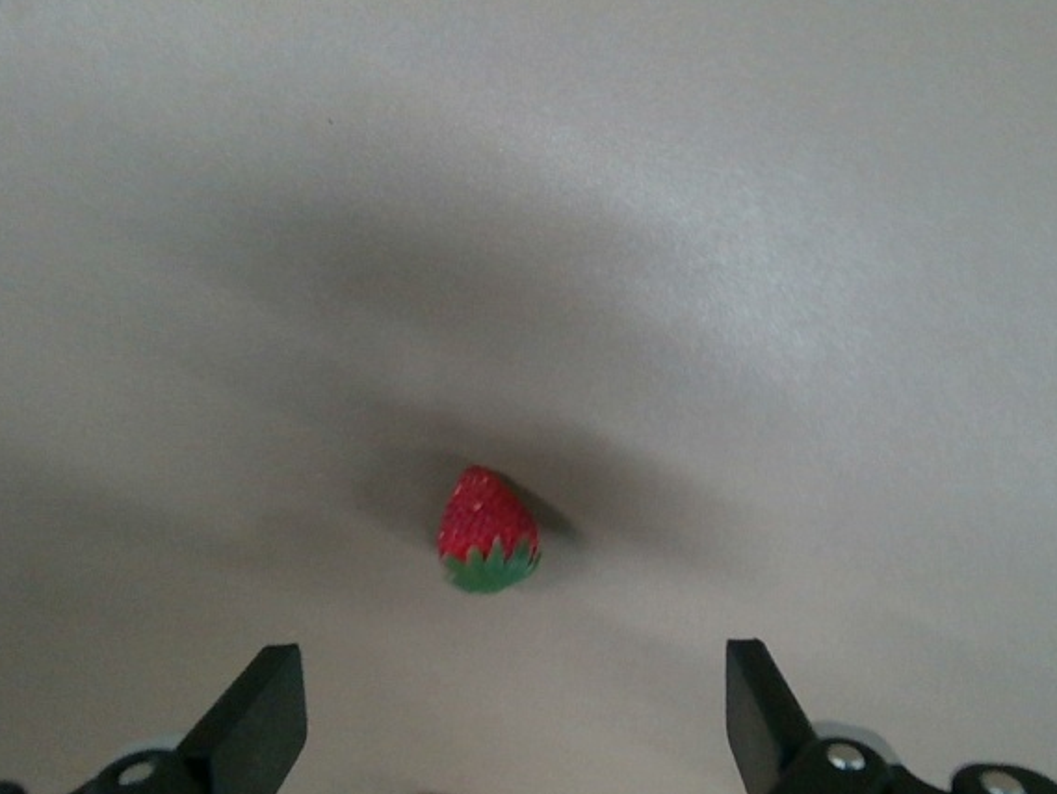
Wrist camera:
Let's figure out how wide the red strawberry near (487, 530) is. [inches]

1.1in

